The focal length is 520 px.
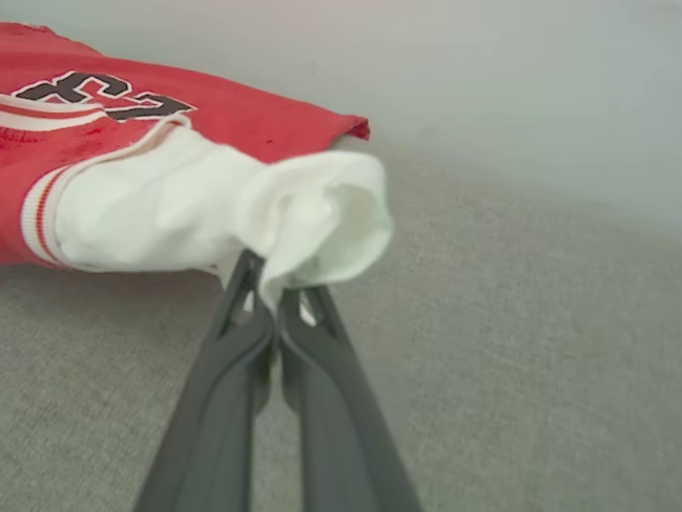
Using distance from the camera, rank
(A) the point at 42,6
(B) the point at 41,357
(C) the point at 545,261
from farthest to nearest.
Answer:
(A) the point at 42,6 > (C) the point at 545,261 > (B) the point at 41,357

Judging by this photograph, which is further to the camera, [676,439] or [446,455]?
[676,439]

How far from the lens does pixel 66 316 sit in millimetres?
209

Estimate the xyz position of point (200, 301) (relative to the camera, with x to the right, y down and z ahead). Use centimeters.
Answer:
(-6.4, 2.0, 22.8)

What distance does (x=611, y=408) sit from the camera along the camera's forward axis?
23.7 cm

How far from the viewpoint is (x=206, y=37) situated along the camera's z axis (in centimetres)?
51.3

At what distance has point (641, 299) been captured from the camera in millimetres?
293

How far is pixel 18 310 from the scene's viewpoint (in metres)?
0.207

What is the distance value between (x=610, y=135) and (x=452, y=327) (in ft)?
1.050

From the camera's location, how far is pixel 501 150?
510mm

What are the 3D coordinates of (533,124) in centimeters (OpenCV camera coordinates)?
(17.2, -12.0, 48.4)

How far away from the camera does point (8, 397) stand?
18.2 centimetres

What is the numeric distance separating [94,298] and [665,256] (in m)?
0.323

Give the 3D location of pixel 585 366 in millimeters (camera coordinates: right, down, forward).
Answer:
(110, 50, 250)

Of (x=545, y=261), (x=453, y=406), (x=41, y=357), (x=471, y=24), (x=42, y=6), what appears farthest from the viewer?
(x=42, y=6)

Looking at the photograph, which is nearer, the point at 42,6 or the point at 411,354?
the point at 411,354

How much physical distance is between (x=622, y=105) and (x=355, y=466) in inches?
18.80

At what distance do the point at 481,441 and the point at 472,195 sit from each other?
0.164 m

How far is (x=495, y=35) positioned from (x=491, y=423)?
1.130ft

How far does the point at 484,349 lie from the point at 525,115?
309 millimetres

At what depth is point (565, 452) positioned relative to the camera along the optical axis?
218 millimetres

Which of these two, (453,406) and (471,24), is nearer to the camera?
(453,406)

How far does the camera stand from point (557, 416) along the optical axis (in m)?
0.228
